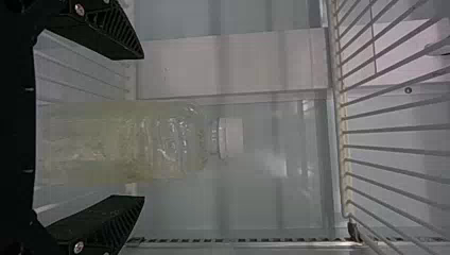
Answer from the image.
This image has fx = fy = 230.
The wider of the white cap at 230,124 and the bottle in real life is the bottle.
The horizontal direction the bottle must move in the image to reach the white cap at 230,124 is right.
